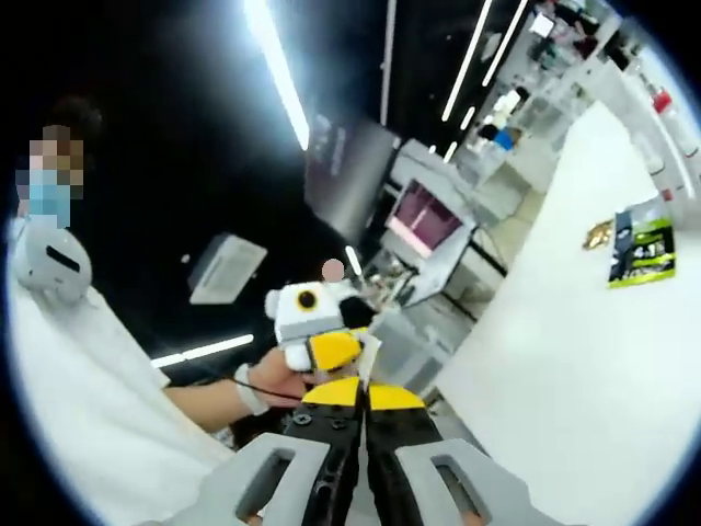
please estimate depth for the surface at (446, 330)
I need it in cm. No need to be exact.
153 cm
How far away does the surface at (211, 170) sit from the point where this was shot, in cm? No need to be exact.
162 cm
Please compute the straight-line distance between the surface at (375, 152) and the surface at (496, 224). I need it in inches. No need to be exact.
142 in
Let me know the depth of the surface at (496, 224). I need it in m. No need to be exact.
3.41 m
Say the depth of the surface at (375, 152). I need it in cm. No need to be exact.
60 cm
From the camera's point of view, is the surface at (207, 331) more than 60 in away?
Yes
